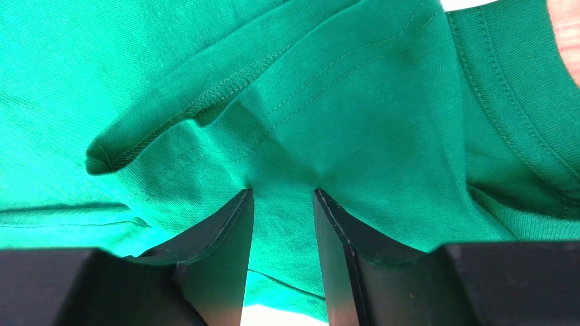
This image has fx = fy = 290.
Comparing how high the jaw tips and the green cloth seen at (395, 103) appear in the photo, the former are lower.
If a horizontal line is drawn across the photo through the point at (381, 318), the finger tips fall above it.
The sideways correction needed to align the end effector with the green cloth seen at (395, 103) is 1.8 inches to the right.
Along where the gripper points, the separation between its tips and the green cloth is 0.5 inches.
